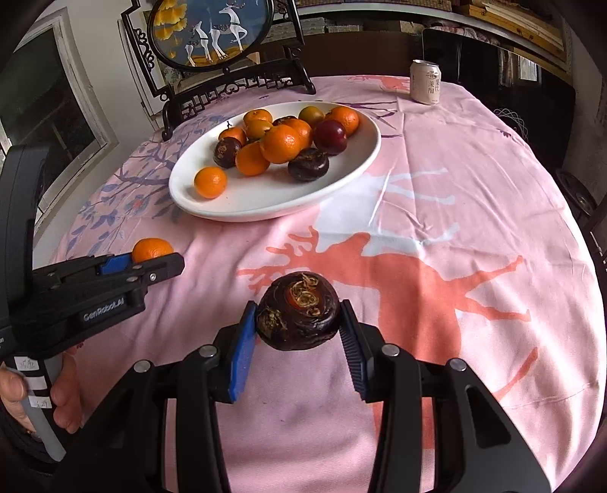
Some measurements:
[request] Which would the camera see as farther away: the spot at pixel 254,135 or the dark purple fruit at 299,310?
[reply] spot at pixel 254,135
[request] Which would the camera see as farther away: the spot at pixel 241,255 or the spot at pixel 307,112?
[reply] spot at pixel 307,112
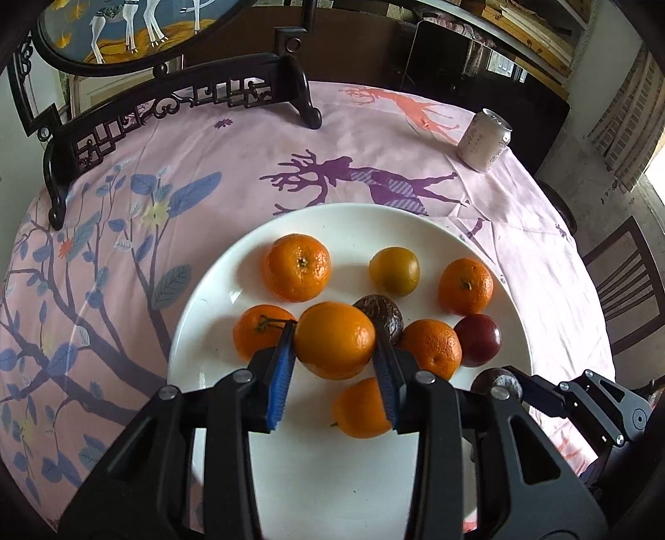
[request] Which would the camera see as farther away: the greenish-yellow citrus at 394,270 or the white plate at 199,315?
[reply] greenish-yellow citrus
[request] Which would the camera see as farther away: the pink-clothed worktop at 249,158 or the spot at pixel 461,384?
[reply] pink-clothed worktop at 249,158
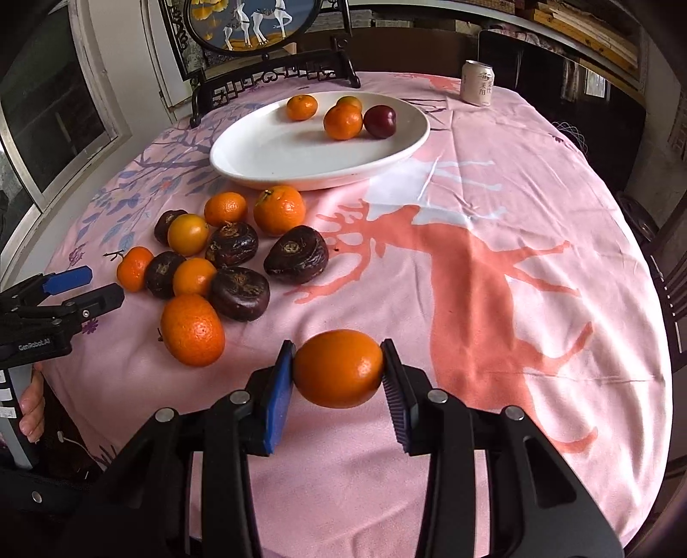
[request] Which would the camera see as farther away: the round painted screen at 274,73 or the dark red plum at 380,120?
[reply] round painted screen
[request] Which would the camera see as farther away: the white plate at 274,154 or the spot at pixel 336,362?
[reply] white plate at 274,154
